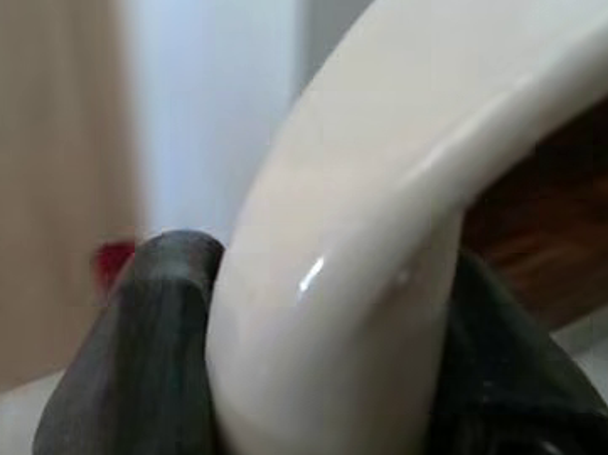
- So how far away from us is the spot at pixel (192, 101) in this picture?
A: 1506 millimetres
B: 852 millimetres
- B
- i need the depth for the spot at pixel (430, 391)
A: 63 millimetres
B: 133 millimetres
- A
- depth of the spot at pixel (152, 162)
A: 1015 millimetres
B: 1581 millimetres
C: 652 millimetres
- A
